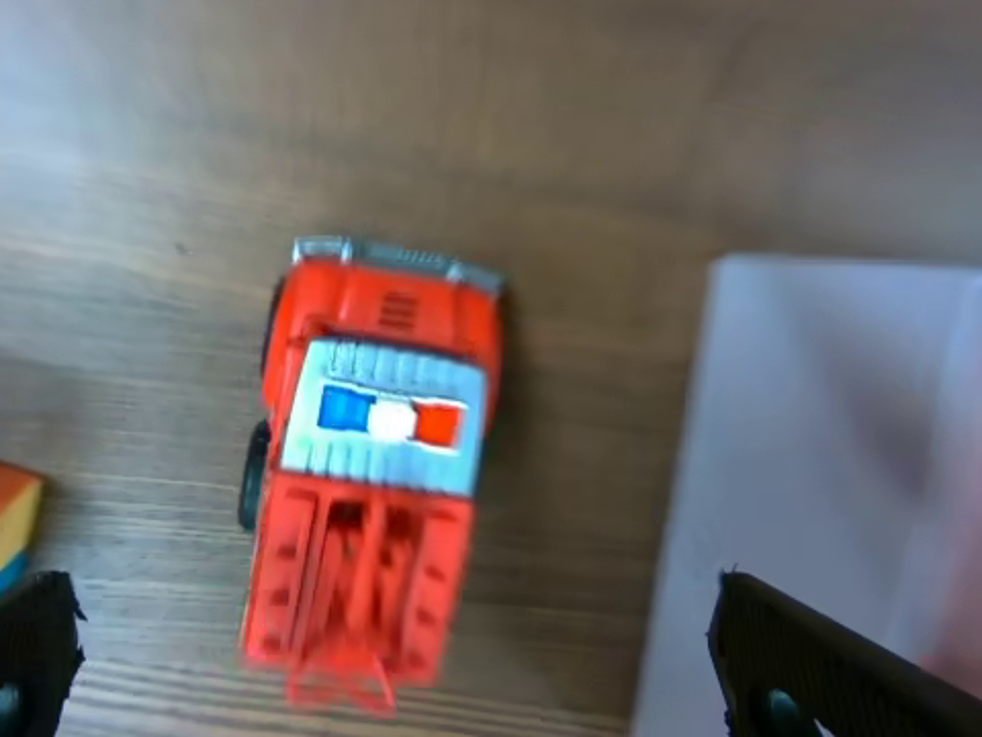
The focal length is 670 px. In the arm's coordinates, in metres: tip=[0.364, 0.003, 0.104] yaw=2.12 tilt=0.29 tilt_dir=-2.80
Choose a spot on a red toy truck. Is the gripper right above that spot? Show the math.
Red toy truck: pixel (381, 359)
Spot straight below the gripper: (379, 490)
Error right in the image ≈ 0.001 m
Error up in the image ≈ 0.028 m
Image right, in the arm's axes = (cos(yaw), sin(yaw)) = (cos(2.12), sin(2.12)) = (-0.522, 0.853)
Image up, in the arm's axes = (-sin(yaw), cos(yaw)) = (-0.853, -0.522)
Move = error right × image right + error up × image up = 0.001 × (-0.522, 0.853) + 0.028 × (-0.853, -0.522) = (-0.024, -0.014) m
New position = tip + move = (0.364, 0.003) + (-0.024, -0.014) = (0.340, -0.011) m
Length of the move = √((-0.024)² + (-0.014)²) = 0.028 m
Lined up (within 0.02 m)? 0.028 ≥ 0.02, so no
